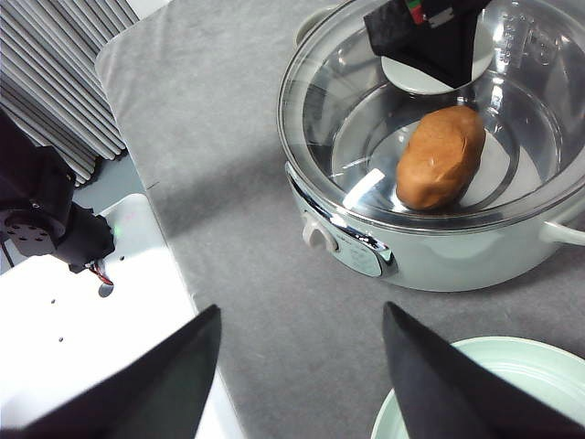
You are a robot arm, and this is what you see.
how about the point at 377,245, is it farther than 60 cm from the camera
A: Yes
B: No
B
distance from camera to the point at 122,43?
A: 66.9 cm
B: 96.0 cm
A
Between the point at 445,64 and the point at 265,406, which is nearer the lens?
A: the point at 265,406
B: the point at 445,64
B
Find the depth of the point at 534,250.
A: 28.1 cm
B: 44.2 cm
A
